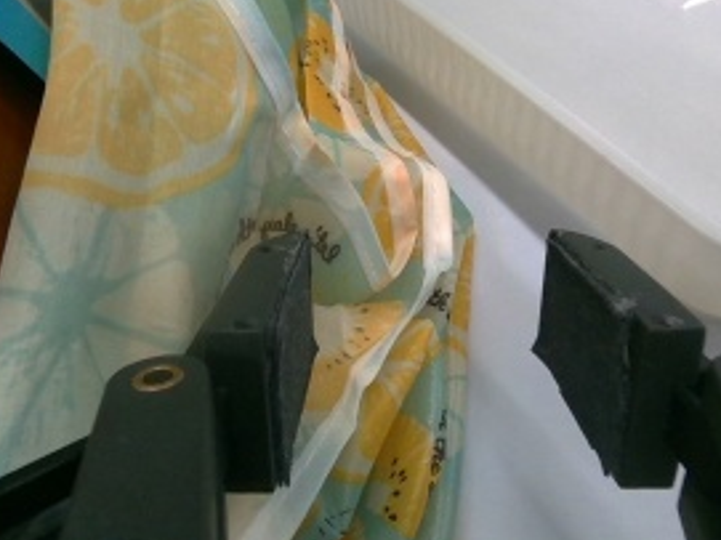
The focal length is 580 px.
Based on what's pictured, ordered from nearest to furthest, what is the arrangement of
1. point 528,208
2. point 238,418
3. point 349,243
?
point 238,418, point 349,243, point 528,208

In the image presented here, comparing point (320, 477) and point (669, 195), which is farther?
point (669, 195)

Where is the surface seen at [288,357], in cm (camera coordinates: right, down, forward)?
(-1.0, 1.2, 8.0)

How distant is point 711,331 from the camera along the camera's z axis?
0.144m

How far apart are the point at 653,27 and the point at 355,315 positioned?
0.538 ft

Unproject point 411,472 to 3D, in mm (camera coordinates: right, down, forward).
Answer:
(11, 43, 124)

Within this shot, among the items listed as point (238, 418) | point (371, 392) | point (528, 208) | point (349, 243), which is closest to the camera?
point (238, 418)

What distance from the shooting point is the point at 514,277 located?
16.9cm

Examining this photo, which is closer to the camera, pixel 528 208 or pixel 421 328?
pixel 421 328

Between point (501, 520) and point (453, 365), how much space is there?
0.124 ft

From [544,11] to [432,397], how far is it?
17.3 cm

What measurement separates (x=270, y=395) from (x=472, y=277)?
0.334ft

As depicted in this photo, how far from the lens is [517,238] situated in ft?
0.575

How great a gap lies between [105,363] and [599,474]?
0.111 metres

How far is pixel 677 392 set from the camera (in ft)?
0.238

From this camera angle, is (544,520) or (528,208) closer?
(544,520)

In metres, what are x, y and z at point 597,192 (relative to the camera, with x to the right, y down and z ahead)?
(0.064, -0.021, 0.152)

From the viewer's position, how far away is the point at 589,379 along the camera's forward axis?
0.085 meters

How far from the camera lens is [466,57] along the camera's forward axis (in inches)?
6.87

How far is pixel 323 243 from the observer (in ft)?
0.428

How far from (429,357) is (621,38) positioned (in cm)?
15.1

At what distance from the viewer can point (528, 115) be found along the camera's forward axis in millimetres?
162

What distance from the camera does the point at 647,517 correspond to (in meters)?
0.127
